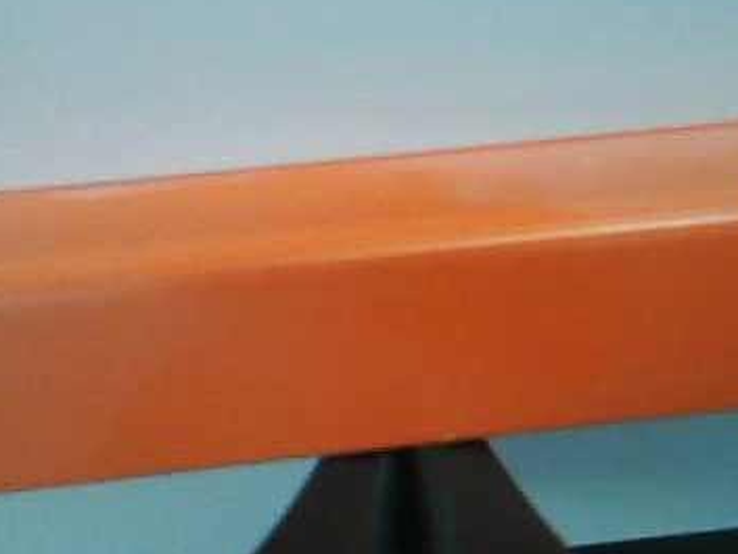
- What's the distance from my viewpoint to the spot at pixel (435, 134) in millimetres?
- Close to 128 mm.
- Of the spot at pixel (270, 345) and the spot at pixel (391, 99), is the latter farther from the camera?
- Yes
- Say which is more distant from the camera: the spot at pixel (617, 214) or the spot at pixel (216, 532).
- the spot at pixel (216, 532)
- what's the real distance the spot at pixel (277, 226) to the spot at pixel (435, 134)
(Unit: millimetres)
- I'd say 29 mm.
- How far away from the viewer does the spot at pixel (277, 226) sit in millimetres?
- The depth is 110 mm.
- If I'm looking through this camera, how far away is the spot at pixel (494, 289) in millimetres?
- The camera is 102 mm from the spot at pixel (494, 289).
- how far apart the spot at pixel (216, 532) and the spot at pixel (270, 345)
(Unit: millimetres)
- The distance is about 78 mm.
